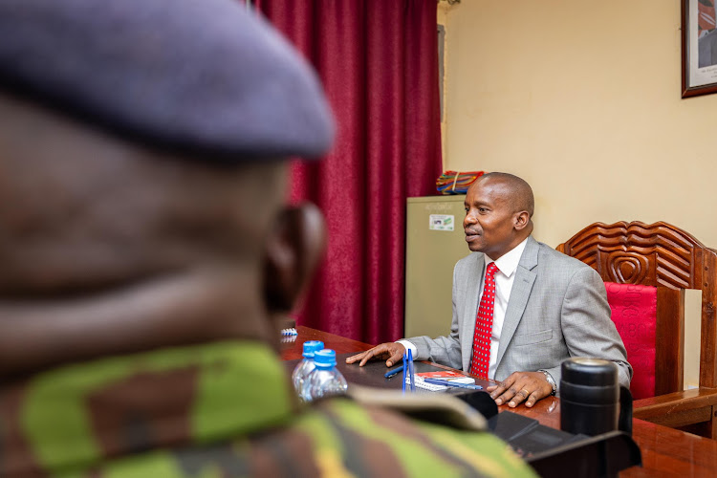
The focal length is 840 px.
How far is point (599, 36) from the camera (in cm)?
280.7
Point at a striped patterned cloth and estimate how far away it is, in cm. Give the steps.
Location: (456, 182)
Opposite edges: (436, 186), (484, 172)
Apparent span = √((484 − 436)² + (186 − 172)²) = 50 px
Real span ≈ 18.4 cm
Distance from the camera = focal length × real span ÷ apparent span = 840 × 18.4 ÷ 50 = 309.1 cm
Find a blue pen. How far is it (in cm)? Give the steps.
Location: (452, 383)
Opposite edges: (423, 380), (482, 388)
Apparent span = √((482 − 423)² + (388 − 380)²) = 60 px
Real span ≈ 12.1 cm
Distance from the camera = focal length × real span ÷ apparent span = 840 × 12.1 ÷ 60 = 169.4 cm
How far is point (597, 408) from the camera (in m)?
1.215
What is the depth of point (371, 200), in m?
3.285
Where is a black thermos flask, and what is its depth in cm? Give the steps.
Location: (593, 398)
Opposite edges: (569, 358), (613, 430)
Apparent span = √((613 − 569)² + (430 − 358)²) = 84 px
Real span ≈ 12.2 cm
Distance from the camera = focal length × real span ÷ apparent span = 840 × 12.2 ÷ 84 = 122.0 cm
